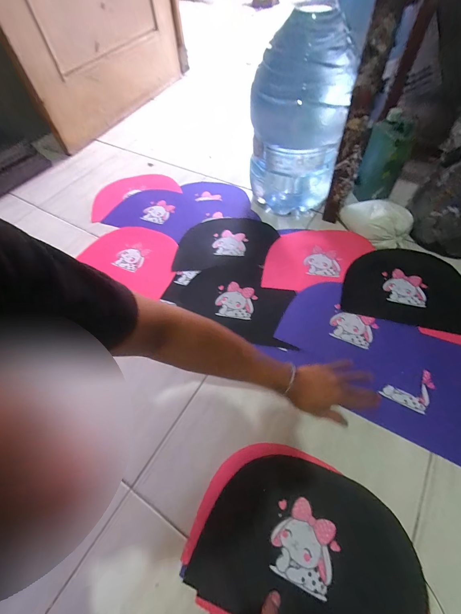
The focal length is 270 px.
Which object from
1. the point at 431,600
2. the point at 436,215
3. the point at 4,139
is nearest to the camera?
the point at 431,600

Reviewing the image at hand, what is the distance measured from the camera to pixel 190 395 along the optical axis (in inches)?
20.77

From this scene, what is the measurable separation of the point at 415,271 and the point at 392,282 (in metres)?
0.074

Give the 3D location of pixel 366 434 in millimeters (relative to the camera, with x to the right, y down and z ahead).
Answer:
(239, 224, 472)

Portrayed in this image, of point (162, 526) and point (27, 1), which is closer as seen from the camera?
point (162, 526)

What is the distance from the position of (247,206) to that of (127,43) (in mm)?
925

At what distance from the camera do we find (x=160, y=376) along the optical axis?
54.1 cm

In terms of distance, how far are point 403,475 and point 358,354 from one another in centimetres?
20.8

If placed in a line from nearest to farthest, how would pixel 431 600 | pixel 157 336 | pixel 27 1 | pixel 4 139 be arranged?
pixel 157 336 → pixel 431 600 → pixel 27 1 → pixel 4 139

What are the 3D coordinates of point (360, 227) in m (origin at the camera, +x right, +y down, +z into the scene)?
(0.336, -0.205, 0.694)

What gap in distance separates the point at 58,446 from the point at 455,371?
0.726 m

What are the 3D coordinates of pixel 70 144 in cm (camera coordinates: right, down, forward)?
(-66.5, -67.5, 111.4)

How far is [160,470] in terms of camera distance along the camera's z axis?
46.6cm

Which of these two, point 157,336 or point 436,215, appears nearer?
point 157,336

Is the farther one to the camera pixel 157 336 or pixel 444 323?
pixel 444 323

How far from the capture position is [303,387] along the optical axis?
44.6 centimetres

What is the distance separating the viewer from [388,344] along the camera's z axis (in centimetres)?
55.7

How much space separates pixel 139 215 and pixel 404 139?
0.732 m

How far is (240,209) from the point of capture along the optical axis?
32.66 inches

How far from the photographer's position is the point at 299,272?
67.7cm

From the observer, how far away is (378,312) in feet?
2.242

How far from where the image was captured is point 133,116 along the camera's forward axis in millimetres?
1317

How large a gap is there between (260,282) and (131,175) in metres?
0.649
